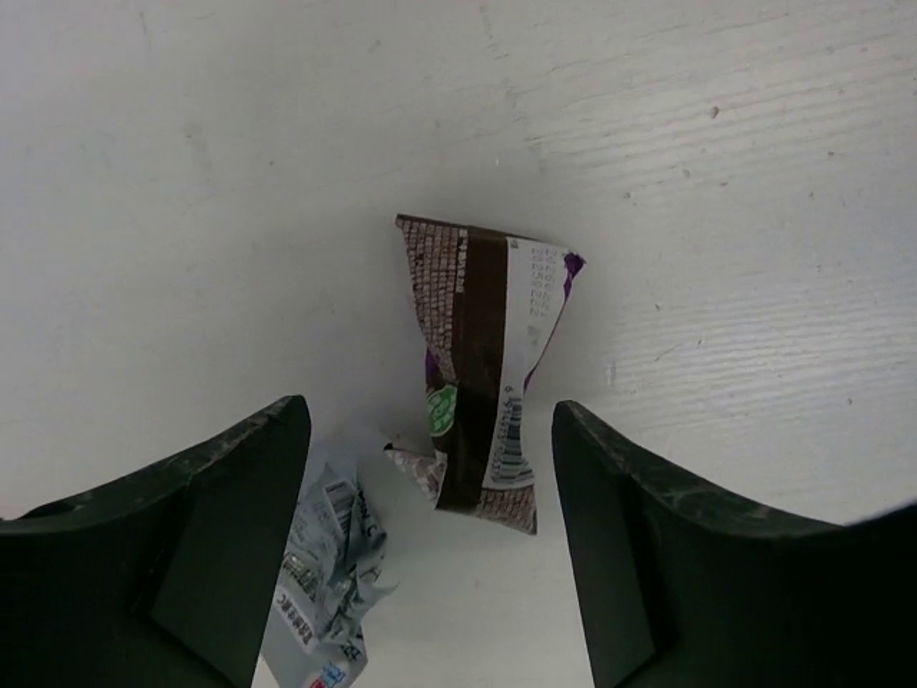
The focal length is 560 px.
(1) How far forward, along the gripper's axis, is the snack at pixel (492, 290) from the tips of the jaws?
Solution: around 3.5cm
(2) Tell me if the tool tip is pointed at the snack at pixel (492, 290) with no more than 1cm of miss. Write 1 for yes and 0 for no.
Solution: 0
